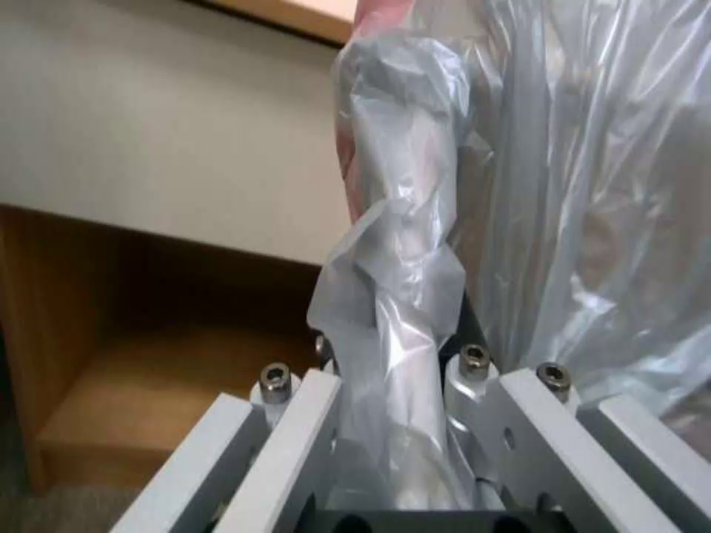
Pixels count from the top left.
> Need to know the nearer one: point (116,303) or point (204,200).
point (204,200)
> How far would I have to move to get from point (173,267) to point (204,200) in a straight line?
roughly 0.378 meters
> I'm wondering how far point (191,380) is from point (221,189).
roughly 0.269 meters
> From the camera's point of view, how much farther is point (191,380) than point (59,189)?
roughly 0.196 meters
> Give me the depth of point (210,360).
roughly 0.517 meters
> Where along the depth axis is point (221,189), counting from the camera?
roughly 0.301 meters
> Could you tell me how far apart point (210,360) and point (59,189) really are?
roughly 0.275 meters
